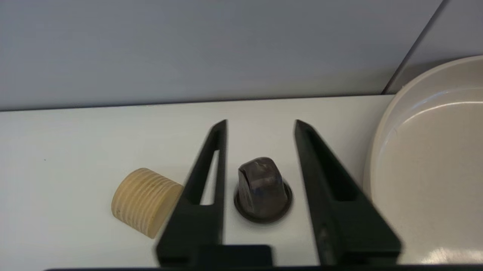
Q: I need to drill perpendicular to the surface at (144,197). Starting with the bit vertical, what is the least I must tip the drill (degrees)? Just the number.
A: 11
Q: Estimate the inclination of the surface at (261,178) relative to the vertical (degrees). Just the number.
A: 75
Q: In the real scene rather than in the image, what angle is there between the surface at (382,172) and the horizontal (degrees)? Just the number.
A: 14
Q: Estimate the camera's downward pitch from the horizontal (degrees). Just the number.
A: 59
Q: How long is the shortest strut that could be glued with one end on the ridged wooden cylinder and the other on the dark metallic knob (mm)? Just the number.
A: 35
